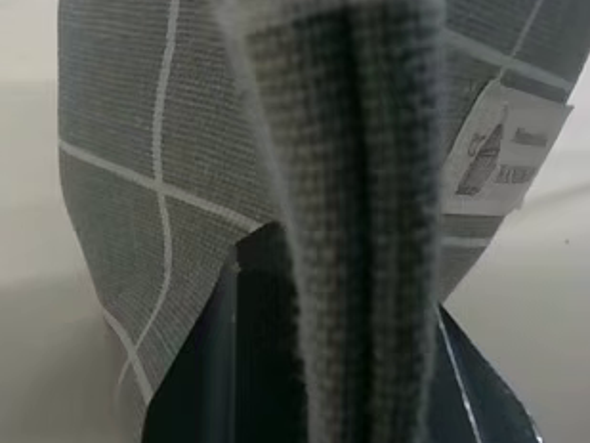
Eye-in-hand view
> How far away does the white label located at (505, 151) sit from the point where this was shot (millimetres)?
around 142 mm
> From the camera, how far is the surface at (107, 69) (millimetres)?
around 123 mm
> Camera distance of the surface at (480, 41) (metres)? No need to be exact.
around 0.12 m
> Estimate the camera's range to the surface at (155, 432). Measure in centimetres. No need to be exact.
around 7 cm
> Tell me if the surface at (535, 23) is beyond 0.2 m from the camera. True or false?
false
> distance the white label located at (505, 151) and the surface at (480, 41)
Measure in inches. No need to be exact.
around 1 in
